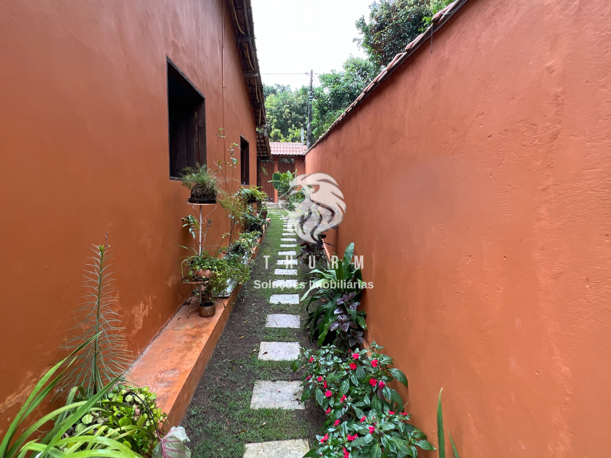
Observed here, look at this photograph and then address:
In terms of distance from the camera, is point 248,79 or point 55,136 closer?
point 55,136

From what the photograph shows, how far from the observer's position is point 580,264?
2.20 feet

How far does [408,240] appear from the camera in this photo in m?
1.69

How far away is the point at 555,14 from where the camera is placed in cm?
75

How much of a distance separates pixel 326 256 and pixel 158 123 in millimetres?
3193

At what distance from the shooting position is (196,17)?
3399 millimetres

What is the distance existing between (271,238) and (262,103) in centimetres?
344

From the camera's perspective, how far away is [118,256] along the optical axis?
76.0 inches

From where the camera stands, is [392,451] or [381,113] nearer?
[392,451]

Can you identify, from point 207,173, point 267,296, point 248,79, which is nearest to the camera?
point 207,173

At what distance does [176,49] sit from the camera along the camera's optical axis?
9.32 feet

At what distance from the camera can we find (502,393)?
905 millimetres

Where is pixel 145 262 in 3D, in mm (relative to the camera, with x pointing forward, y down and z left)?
(2324, 253, 1185)

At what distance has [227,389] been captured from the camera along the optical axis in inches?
91.6

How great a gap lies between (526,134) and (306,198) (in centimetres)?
597

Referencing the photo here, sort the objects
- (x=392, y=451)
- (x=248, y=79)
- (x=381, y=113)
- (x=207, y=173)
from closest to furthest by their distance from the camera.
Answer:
(x=392, y=451)
(x=381, y=113)
(x=207, y=173)
(x=248, y=79)

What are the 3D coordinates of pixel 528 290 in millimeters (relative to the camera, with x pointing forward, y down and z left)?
(815, 168, -606)

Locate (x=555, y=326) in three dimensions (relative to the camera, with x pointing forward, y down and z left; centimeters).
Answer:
(73, 24, -61)

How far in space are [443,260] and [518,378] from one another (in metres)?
0.52

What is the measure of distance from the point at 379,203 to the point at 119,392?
1917mm

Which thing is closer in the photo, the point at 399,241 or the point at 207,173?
the point at 399,241

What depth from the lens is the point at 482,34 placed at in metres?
1.06

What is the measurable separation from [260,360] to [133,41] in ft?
8.48
